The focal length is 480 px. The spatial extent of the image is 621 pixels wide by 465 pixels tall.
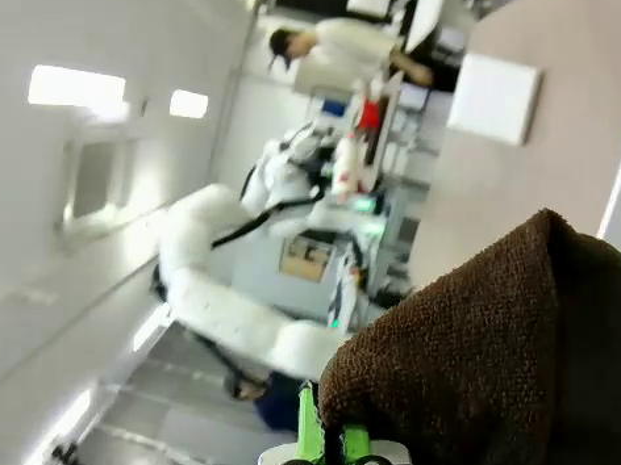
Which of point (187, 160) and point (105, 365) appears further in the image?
point (187, 160)

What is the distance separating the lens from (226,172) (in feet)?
18.306

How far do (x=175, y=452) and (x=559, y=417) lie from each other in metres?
4.013

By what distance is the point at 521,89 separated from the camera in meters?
0.578

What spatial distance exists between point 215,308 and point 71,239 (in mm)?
2343

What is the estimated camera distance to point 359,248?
261.2 centimetres

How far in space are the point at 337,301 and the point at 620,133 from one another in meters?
2.642

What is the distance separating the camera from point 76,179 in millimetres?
2769

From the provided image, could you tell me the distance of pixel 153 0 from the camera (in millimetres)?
3041

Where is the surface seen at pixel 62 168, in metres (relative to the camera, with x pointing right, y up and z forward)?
(-1.455, 0.398, 2.572)

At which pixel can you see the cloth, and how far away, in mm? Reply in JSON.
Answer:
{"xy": [528, 356], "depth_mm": 117}

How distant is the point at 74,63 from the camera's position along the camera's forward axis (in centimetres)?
239.1

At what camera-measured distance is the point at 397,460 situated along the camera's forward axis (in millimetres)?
106

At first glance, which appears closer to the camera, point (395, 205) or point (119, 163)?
point (395, 205)

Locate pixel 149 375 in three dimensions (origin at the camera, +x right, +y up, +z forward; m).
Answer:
(-1.552, -1.345, 4.301)

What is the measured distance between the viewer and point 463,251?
738mm

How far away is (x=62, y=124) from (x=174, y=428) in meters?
2.671
